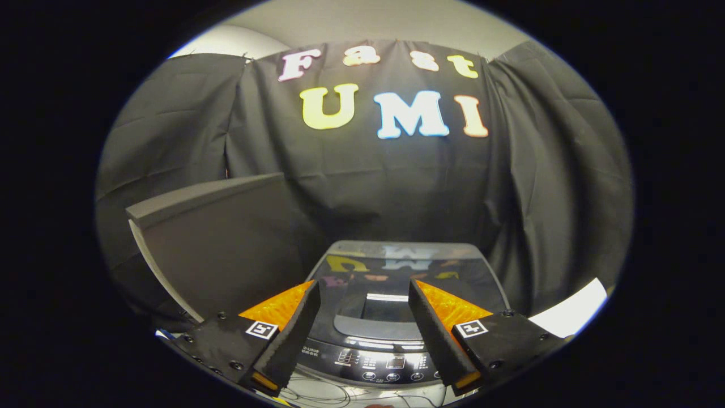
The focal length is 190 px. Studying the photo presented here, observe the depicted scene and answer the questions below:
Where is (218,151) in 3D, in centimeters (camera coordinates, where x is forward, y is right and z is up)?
(73.5, -84.4, 39.4)

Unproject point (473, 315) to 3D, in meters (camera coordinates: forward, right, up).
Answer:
(0.081, 0.064, -0.071)

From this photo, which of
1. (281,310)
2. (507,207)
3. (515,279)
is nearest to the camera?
(281,310)

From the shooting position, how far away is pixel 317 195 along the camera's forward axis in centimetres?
91.7

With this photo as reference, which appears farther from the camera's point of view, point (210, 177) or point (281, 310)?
point (210, 177)

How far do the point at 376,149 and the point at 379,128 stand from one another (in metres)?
0.130

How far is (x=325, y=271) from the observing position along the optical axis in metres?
0.369

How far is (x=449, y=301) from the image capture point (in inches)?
4.04

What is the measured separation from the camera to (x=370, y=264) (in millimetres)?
386

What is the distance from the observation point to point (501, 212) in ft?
2.901

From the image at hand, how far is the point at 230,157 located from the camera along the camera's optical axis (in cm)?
79.7

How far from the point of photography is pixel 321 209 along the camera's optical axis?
3.077 feet

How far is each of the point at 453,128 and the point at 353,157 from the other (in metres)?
0.555

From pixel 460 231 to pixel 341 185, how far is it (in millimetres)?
694

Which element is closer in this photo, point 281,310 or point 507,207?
point 281,310

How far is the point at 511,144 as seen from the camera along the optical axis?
2.269 ft

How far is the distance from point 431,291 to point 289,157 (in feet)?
3.180

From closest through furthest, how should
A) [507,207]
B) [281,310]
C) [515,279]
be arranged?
[281,310], [515,279], [507,207]

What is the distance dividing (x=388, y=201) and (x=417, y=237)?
267 millimetres

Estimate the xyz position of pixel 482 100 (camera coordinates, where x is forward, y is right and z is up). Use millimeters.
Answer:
(750, 689, 772)

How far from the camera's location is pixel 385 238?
0.939 metres

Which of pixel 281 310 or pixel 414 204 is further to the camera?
pixel 414 204

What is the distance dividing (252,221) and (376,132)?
0.782 meters
